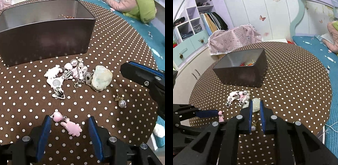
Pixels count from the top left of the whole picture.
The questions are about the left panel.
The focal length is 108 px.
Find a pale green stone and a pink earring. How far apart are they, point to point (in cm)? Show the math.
Pale green stone: pixel (102, 77), depth ≈ 13.9 cm
Pink earring: pixel (71, 127), depth ≈ 12.5 cm
Difference in the image plane ≈ 7.5 cm
Depth difference = 13.9 - 12.5 = 1.4 cm
Straight-line distance = √(difference in the image plane² + depth difference²) = √(7.5² + 1.4²) = 7.6 cm
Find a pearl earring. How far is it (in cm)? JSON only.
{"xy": [121, 103], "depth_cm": 14.2}
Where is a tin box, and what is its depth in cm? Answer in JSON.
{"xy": [41, 36], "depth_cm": 12.7}
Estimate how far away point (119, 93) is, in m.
0.152
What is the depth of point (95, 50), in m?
0.185
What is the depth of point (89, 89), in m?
0.150
